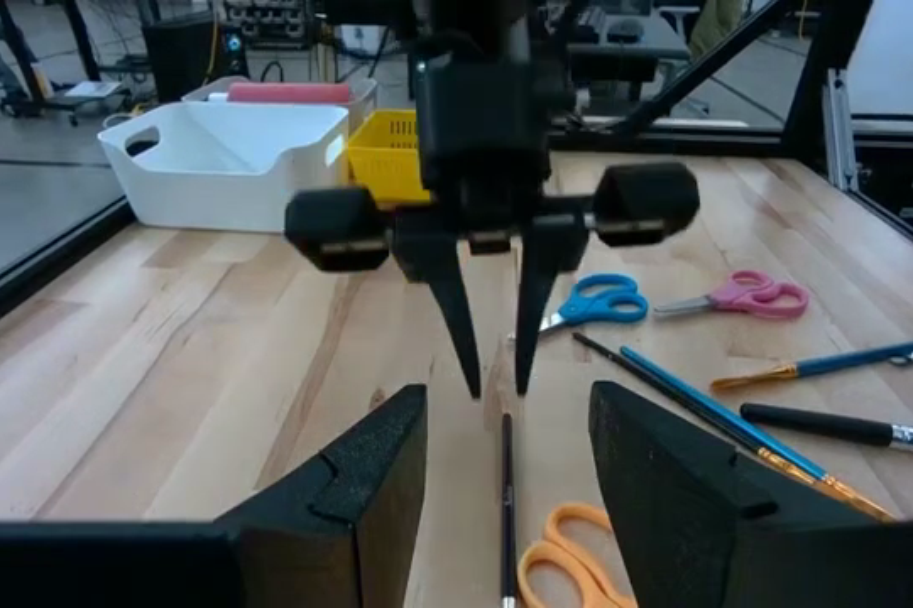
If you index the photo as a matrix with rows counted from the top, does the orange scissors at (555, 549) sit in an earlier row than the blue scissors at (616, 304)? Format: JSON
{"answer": "no"}

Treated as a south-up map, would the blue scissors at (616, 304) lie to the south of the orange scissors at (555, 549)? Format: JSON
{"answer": "yes"}

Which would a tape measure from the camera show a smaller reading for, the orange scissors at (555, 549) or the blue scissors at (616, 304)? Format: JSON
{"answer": "the orange scissors"}

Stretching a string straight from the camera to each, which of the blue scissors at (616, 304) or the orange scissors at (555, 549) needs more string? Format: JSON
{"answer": "the blue scissors"}

